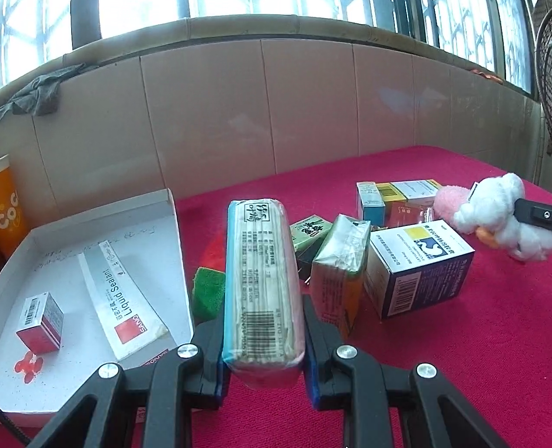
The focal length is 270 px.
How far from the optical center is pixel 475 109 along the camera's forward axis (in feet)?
2.230

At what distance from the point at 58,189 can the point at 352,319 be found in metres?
0.446

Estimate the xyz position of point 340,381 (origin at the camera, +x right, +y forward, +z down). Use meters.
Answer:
(0.020, 0.069, 0.047)

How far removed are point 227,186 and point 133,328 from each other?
328 millimetres

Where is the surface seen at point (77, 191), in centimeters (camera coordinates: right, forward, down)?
(-31.6, 34.0, -5.5)

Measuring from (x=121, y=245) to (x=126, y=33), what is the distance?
1.110 feet

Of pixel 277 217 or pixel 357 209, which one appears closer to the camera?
pixel 277 217

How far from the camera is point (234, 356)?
72 mm

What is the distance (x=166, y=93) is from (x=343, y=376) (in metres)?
0.414

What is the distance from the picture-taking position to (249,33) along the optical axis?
387mm

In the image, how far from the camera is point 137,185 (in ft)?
1.259

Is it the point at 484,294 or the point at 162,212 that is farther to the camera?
the point at 162,212

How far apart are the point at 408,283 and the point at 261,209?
122 millimetres

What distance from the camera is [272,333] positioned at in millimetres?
78

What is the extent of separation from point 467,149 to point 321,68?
2.145ft

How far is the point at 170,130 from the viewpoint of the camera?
37.4cm

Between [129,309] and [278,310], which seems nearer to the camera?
[278,310]

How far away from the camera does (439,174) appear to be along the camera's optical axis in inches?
16.90

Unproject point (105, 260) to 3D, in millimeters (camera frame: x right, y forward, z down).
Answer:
(-167, 223, 35)

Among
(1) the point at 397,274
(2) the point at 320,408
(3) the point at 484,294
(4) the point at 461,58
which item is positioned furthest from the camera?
(4) the point at 461,58

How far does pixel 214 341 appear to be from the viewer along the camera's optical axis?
0.082 metres

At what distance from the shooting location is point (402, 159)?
1.687ft

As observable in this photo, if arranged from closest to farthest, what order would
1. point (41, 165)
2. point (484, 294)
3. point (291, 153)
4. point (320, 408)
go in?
point (320, 408) < point (484, 294) < point (41, 165) < point (291, 153)
